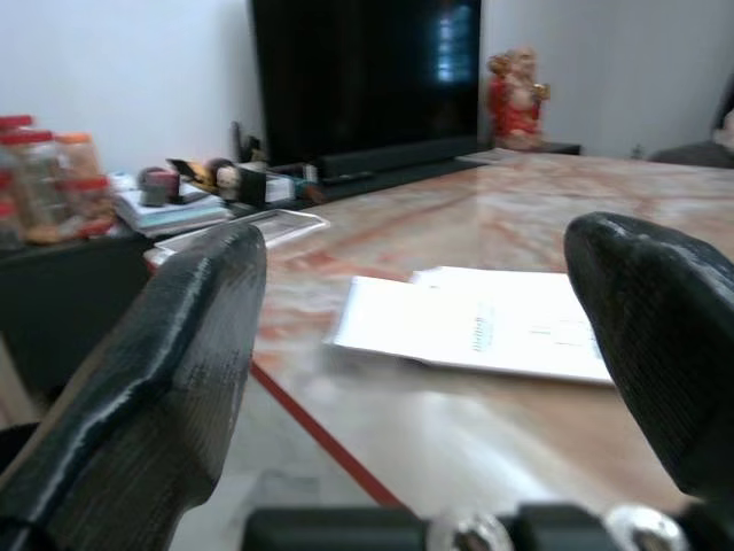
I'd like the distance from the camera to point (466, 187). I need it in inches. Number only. 31.1
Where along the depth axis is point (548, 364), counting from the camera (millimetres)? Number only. 274
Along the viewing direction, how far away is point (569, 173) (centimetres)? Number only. 85.1
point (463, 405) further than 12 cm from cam yep
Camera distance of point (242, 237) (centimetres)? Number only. 8.6
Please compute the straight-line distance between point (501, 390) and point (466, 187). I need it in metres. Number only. 0.566
